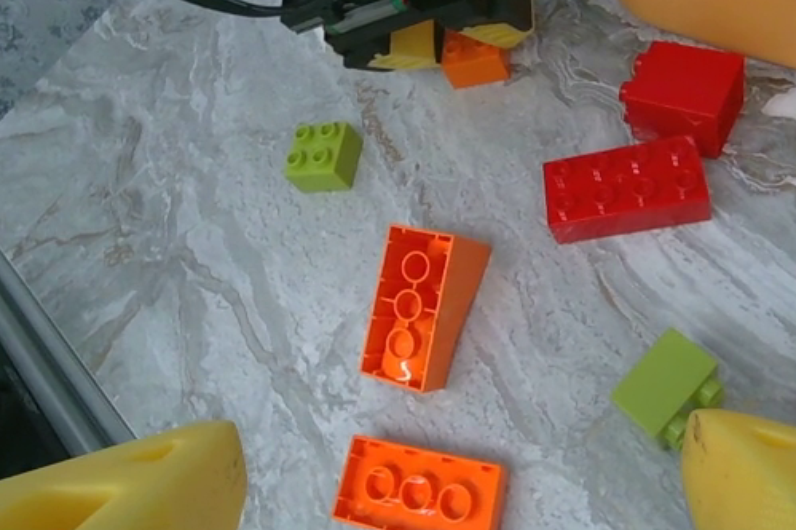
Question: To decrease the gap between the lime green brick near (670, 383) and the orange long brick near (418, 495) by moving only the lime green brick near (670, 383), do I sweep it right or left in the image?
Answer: left

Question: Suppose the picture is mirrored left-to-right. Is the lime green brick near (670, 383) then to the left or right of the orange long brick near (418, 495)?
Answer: left

